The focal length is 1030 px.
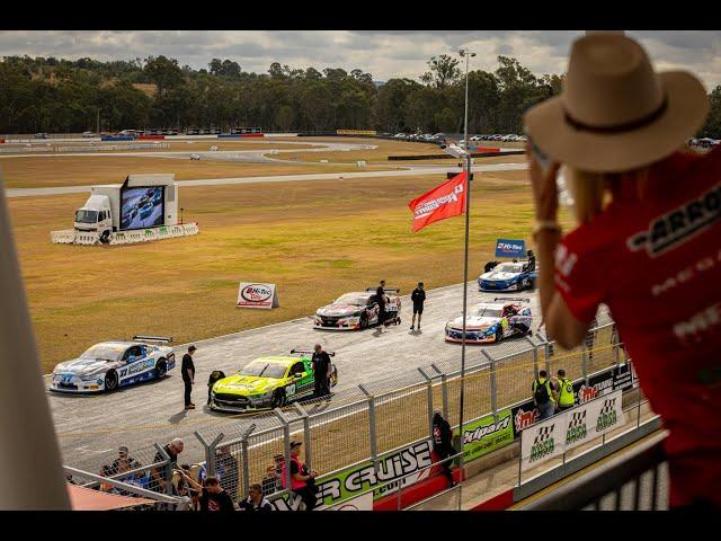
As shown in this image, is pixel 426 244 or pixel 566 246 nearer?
pixel 566 246

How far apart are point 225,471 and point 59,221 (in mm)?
47772

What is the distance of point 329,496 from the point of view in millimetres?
12445

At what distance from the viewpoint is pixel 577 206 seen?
1.83 metres

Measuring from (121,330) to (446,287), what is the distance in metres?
11.9

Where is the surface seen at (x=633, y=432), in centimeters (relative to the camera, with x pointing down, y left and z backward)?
(242, -408, -1546)

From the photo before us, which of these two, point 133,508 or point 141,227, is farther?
point 141,227

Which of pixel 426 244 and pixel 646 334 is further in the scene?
pixel 426 244

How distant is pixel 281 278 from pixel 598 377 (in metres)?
23.9

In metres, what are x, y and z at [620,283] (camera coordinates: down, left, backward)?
(0.02, -0.45, -1.79)

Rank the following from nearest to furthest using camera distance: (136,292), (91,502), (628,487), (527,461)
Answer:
(628,487)
(91,502)
(527,461)
(136,292)

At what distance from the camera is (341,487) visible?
1258 cm

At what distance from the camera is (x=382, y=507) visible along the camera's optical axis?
41.2 feet

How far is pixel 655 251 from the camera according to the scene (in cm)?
179

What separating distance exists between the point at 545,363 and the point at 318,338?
12.1 meters

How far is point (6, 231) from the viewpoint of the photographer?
2.72m

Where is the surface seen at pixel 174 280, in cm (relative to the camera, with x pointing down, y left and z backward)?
(36, 705, -3912)

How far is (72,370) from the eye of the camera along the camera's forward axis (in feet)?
74.1

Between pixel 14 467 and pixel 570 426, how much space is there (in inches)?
487

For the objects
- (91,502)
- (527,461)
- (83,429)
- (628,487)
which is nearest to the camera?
(628,487)

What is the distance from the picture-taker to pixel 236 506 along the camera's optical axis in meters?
11.5

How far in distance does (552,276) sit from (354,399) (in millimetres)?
18791

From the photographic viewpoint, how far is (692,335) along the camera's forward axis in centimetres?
180
